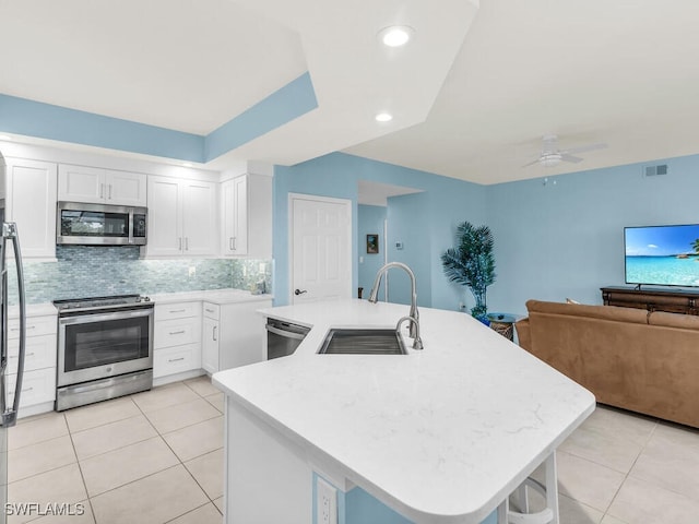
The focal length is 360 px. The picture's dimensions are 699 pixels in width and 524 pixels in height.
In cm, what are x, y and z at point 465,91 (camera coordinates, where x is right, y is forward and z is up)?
(95, 297, 139)

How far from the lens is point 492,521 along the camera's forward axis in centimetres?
146

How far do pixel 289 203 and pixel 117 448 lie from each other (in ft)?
9.12

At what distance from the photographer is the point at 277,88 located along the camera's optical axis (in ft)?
9.48

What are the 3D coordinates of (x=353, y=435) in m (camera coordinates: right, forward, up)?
(0.01, 0.95, -0.45)

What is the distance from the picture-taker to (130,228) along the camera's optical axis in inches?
148

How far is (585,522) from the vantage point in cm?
189

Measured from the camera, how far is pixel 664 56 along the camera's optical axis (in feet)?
8.13

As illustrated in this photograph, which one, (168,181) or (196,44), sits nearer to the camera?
(196,44)

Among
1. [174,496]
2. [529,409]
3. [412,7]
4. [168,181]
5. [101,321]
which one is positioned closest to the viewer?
[529,409]

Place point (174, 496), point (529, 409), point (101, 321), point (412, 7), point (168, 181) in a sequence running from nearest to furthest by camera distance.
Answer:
point (529, 409) < point (412, 7) < point (174, 496) < point (101, 321) < point (168, 181)

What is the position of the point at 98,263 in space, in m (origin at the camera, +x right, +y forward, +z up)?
(-2.68, 3.89, -0.02)

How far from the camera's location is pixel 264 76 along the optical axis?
106 inches

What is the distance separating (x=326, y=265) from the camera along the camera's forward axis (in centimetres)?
459

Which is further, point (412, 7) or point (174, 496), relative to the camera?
point (174, 496)

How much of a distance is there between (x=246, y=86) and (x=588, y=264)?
5.77 m

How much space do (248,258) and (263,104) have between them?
1.68m

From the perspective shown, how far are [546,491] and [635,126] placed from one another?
4.00 meters

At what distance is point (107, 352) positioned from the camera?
349 cm

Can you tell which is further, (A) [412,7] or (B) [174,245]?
(B) [174,245]

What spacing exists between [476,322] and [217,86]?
8.55 feet

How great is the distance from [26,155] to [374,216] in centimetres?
618

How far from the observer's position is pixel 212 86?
283cm
